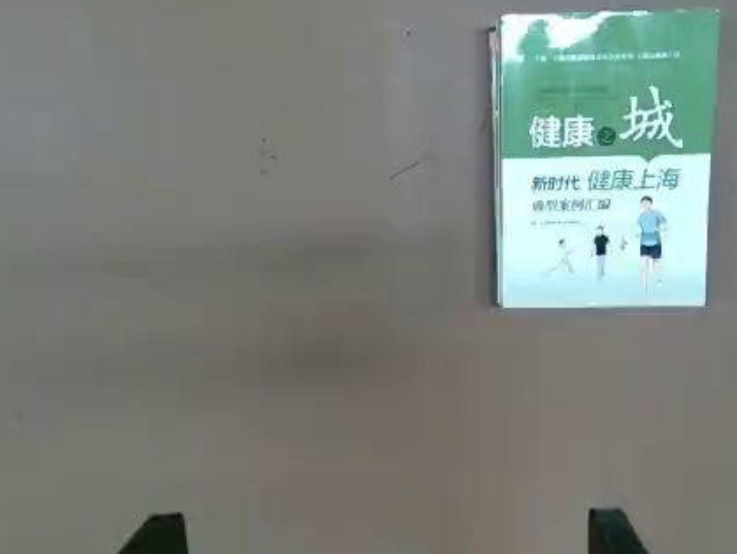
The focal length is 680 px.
Tell me: pixel 313,199 or pixel 510,50, which is nearer the camera? Format: JSON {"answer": "pixel 510,50"}
What's the depth of pixel 277,215 in this frame in centimeters? No need to be exact. Format: JSON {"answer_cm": 63}
Can you tell how far pixel 544,210 is from the camera in centimeters? No need to be exact. Format: JSON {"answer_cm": 56}
Taking 86 cm as the threshold, is pixel 398,312 beyond it from the camera? Format: JSON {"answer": false}
How far does pixel 433,245 lie from the point of view of this shot in centimeters? No need to be exact. Format: JSON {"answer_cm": 62}
If I'm looking through this camera, how far away is pixel 556,157 in centimeters? No need to be exact. Format: JSON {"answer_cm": 55}
Calculate the distance from pixel 398,312 to pixel 433,245. [centimeters] No need to be exact. Format: JSON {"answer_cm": 7}
How far are pixel 510,50 and pixel 313,199 from each other in centimeters? No need to be exact. Format: JSON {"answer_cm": 21}
